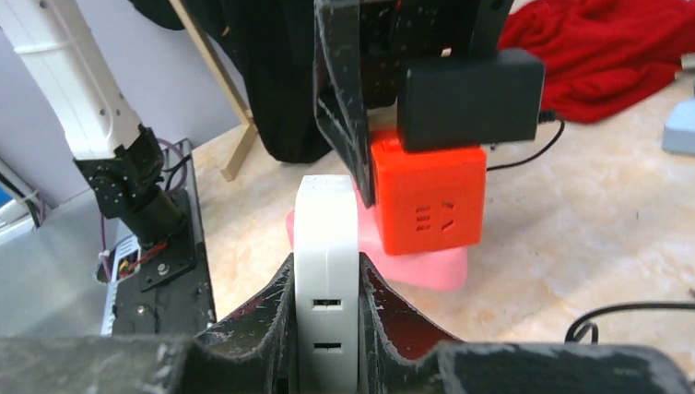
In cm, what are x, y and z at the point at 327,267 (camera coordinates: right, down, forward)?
(-0.5, 1.8, 10.1)

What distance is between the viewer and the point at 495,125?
0.211 m

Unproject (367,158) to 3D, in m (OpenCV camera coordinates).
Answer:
(0.012, -0.023, 0.242)

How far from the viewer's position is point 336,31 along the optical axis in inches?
8.30

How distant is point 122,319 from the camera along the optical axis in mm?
429

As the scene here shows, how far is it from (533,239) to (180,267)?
0.378 m

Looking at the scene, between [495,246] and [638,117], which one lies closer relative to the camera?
[495,246]

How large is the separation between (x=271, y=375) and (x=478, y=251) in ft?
0.984

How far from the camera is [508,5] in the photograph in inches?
8.63

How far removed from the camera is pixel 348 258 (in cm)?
10.1

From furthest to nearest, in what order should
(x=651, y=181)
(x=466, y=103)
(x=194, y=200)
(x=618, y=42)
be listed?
1. (x=194, y=200)
2. (x=618, y=42)
3. (x=651, y=181)
4. (x=466, y=103)

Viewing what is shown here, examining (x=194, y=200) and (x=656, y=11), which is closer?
(x=656, y=11)

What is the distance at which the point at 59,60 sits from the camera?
364 millimetres

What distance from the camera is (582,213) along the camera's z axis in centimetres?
34.0

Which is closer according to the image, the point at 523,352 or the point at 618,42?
the point at 523,352

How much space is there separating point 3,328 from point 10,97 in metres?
0.382

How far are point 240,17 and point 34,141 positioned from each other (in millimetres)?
539

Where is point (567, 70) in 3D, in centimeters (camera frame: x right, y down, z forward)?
(25.6, -14.7, 46.7)

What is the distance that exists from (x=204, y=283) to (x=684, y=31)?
567mm

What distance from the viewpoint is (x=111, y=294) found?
0.474m

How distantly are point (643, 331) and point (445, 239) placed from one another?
0.150m

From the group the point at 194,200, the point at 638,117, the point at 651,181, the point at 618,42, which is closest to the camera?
the point at 651,181

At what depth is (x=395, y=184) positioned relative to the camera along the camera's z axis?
0.214 meters
